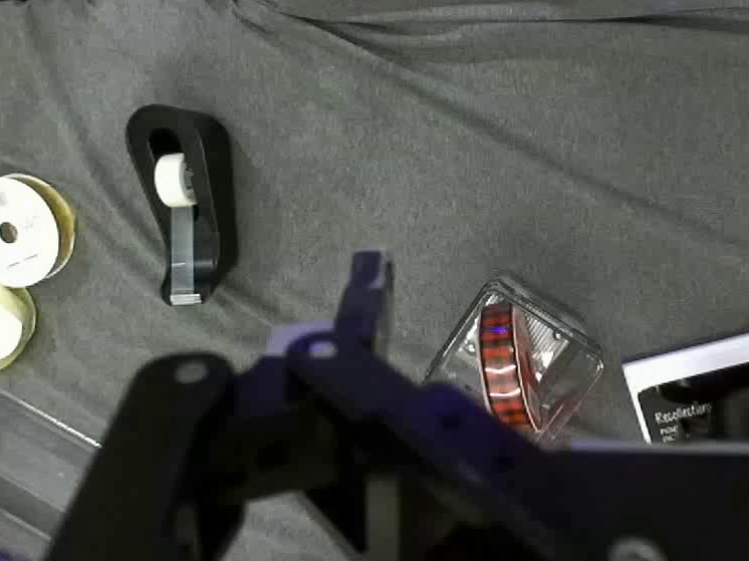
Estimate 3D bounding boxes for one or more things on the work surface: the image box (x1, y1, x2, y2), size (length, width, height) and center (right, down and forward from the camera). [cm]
- black tape dispenser: [126, 105, 237, 306]; [15.5, 6.3, 6.9]; [-14.7, -6.9, 62.6] cm

